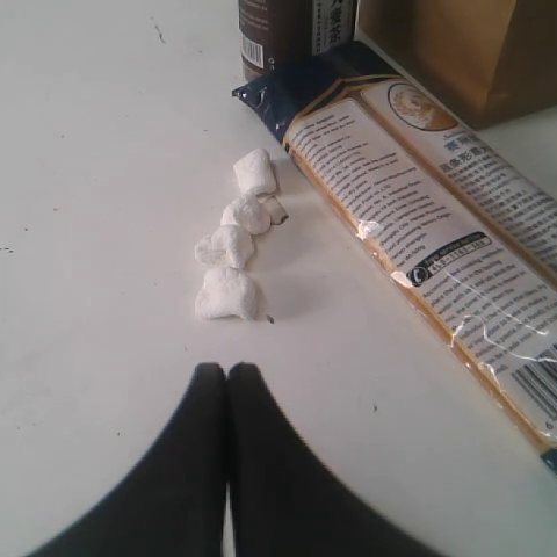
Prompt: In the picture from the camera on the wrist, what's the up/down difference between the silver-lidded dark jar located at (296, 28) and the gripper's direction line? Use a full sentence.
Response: Relative to where the jaws point in the wrist view, the silver-lidded dark jar located at (296, 28) is 7.7 cm up.

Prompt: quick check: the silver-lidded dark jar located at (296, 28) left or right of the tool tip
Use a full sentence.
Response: To grasp the silver-lidded dark jar located at (296, 28), the jaws have to slide right.

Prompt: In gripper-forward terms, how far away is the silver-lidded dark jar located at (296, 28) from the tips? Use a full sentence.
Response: Depth-wise, along the approach, the silver-lidded dark jar located at (296, 28) lies in front of the fingers by 25.7 cm.

